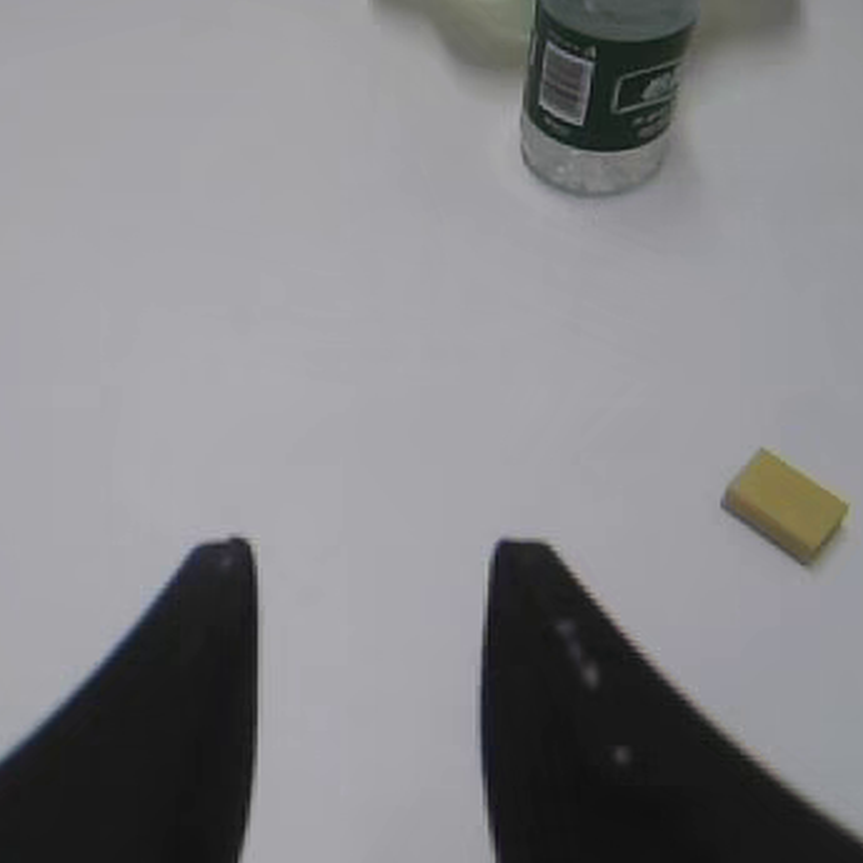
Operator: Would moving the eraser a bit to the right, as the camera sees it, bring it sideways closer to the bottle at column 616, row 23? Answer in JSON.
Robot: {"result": "no"}
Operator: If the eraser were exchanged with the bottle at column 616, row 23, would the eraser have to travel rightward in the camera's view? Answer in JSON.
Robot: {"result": "no"}
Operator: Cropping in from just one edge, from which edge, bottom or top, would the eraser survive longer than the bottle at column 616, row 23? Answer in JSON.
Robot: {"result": "top"}
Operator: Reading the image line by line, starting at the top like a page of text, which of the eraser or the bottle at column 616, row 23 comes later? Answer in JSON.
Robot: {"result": "the eraser"}
